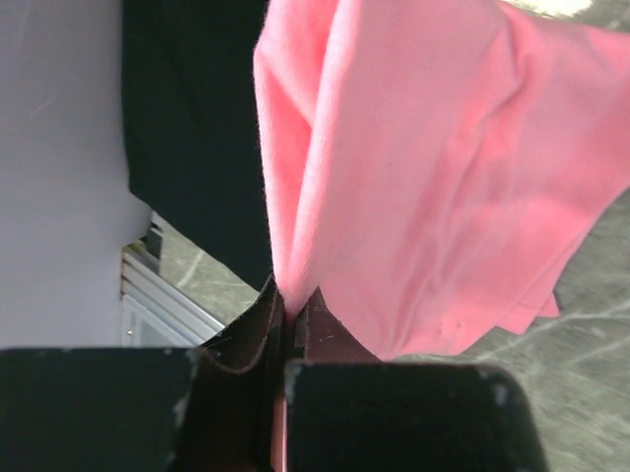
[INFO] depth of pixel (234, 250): 33 cm.
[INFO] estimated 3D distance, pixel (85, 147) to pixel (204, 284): 17 cm.
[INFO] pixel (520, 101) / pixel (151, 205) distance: 32 cm.
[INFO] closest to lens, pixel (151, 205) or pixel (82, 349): Pixel (82, 349).
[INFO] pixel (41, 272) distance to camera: 38 cm.
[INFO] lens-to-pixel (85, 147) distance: 34 cm.
